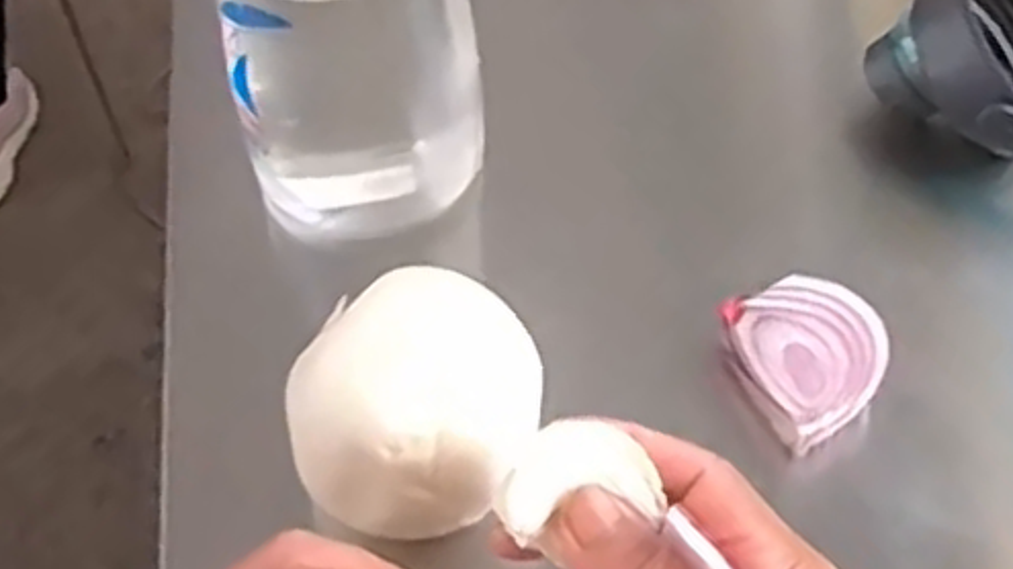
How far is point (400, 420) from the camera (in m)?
0.37
